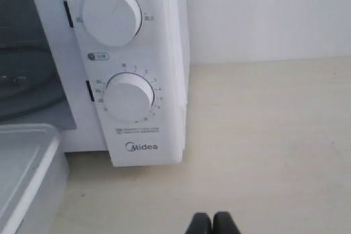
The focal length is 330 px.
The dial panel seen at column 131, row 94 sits 0.31m from the camera.
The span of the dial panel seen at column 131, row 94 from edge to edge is 0.05m.
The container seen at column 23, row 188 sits 0.29m from the camera.
